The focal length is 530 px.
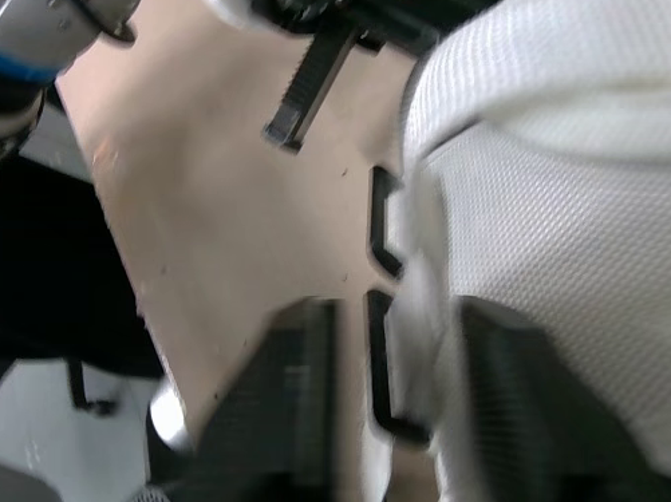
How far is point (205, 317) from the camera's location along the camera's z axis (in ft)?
0.729

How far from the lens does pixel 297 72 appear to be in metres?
0.164

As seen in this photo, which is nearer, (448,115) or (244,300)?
(448,115)

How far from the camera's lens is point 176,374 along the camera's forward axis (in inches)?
8.77

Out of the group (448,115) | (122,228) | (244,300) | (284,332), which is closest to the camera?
(284,332)

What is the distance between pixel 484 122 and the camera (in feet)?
0.322

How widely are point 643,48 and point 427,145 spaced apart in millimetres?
40

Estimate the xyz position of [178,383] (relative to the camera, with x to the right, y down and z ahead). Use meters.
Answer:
(-0.066, 0.056, 0.220)

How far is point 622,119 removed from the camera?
8.3 centimetres

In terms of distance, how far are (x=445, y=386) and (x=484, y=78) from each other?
5.6cm

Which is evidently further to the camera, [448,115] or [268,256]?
[268,256]

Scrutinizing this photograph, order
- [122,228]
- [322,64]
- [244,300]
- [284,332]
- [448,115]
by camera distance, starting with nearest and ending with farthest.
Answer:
[284,332]
[448,115]
[322,64]
[244,300]
[122,228]

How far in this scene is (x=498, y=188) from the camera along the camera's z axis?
0.323 ft

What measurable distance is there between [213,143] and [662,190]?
0.211 metres

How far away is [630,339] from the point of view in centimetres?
8.0

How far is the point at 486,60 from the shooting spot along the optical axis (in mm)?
95

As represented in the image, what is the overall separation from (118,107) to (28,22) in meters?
0.110

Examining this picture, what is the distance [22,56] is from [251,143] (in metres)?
0.098

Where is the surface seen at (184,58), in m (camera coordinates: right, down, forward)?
(-0.084, -0.107, 0.291)

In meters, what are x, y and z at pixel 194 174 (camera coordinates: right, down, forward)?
(-0.068, -0.037, 0.255)

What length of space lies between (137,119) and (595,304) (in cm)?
27.8

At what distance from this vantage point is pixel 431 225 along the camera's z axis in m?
0.106

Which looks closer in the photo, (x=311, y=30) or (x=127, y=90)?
(x=311, y=30)
